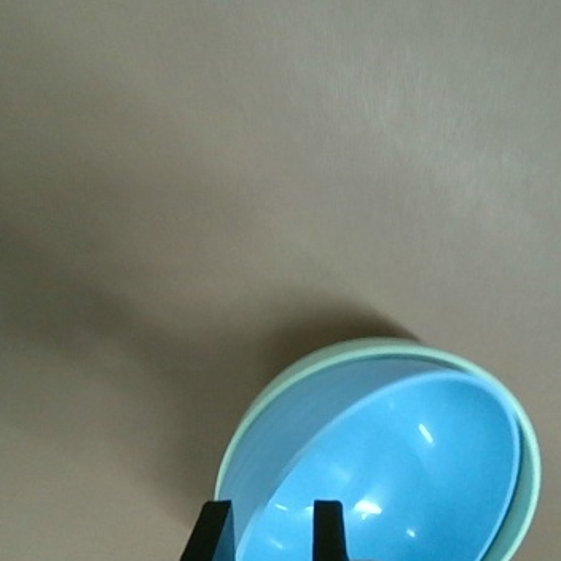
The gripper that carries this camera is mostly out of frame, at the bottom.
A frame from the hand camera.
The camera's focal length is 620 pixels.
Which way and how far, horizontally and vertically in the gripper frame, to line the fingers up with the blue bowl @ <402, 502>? 0.052 metres to the right, 0.040 metres down
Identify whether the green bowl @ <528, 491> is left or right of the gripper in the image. right
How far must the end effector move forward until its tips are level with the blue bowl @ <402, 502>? about 0.118 metres
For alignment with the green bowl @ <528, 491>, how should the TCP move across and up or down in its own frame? 0.100 metres to the right, 0.025 metres down
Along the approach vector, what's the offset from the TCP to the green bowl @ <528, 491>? about 0.091 metres
